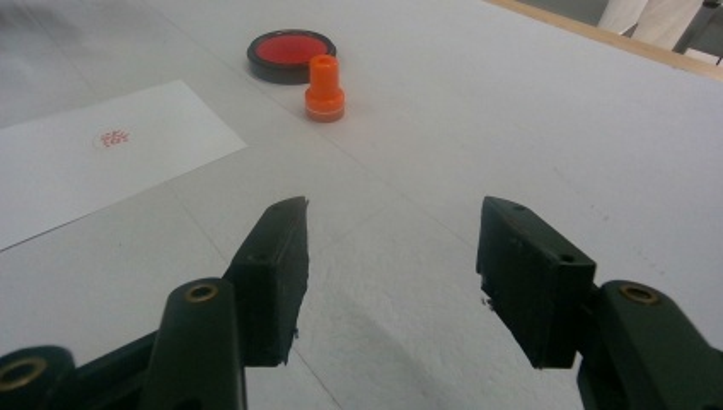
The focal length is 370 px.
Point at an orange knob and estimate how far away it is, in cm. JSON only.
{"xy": [324, 94], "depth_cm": 23.2}
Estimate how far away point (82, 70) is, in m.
0.279
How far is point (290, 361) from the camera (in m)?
0.139
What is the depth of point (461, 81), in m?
0.289
